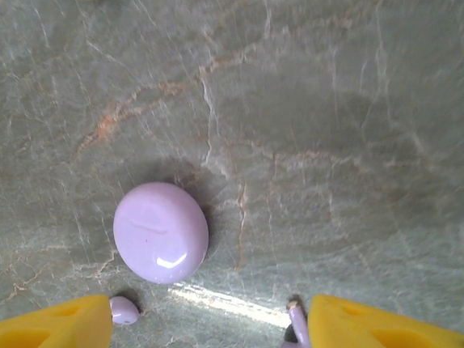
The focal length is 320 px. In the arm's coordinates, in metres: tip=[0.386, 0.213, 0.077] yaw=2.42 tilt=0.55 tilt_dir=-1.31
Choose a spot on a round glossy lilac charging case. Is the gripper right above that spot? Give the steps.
Round glossy lilac charging case: at (161, 232)
Where the gripper would land: (266, 248)
Error right in the image ≈ -0.042 m
Error up in the image ≈ 0.008 m
Image right, in the arm's axes = (cos(yaw), sin(yaw)) = (cos(2.42), sin(2.42)) = (-0.751, 0.661)
Image up, in the arm's axes = (-sin(yaw), cos(yaw)) = (-0.661, -0.751)
Move = error right × image right + error up × image up = -0.042 × (-0.751, 0.661) + 0.008 × (-0.661, -0.751) = (0.026, -0.034) m
Target = tip + move = (0.386, 0.213) + (0.026, -0.034) = (0.412, 0.179) m
Length of the move = √(0.026² + (-0.034)²) = 0.043 m
Lined up (within 0.02 m)? 0.043 ≥ 0.02, so no
